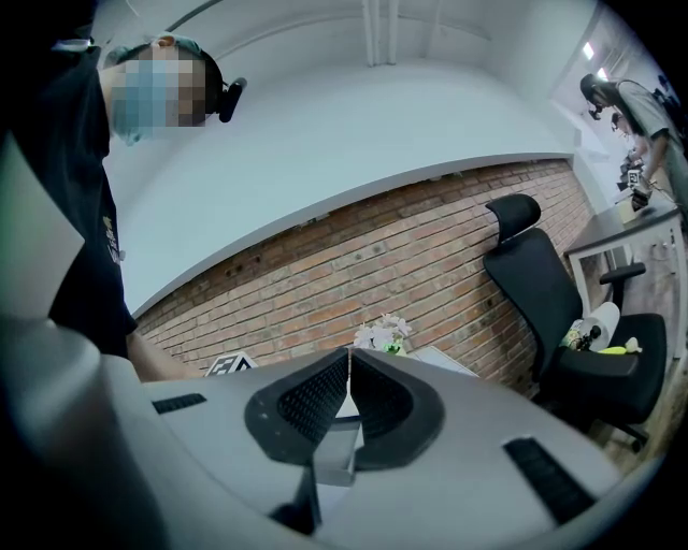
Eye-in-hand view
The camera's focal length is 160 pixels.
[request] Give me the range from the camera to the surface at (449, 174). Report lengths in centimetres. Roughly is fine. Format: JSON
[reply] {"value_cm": 69}
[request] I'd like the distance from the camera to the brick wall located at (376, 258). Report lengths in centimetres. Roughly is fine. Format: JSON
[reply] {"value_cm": 67}
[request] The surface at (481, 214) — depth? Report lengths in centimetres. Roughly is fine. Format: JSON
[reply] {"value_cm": 64}
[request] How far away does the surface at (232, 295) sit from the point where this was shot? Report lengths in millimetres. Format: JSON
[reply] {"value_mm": 717}
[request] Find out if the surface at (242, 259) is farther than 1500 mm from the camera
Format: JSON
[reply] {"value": false}
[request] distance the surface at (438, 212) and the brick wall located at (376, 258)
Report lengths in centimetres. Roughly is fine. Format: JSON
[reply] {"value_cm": 37}
